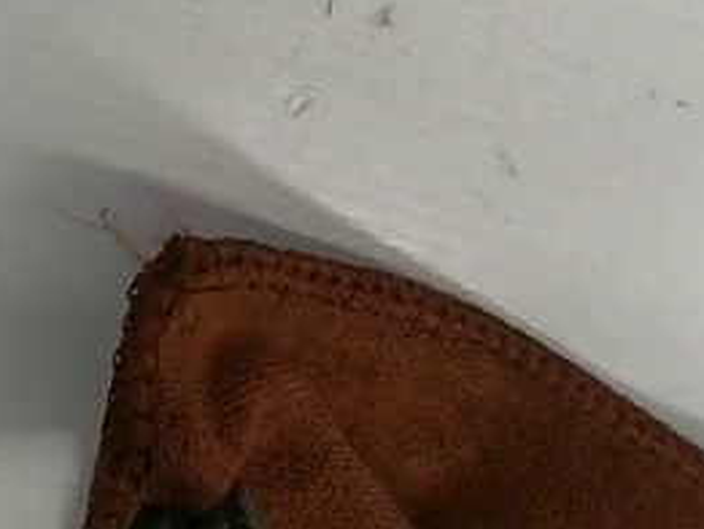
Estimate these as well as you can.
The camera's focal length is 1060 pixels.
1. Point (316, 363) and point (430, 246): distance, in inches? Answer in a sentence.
That's roughly 1.0 inches.
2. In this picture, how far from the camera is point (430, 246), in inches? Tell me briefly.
Depth: 6.4 inches.
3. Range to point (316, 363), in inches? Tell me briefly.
Around 6.4 inches.
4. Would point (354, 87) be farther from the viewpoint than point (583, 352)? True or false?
False.
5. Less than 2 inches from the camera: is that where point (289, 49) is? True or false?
False.
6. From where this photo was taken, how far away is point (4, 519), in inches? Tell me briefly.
Somewhere near 6.3 inches.
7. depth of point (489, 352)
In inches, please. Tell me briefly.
Looks like 6.7 inches.
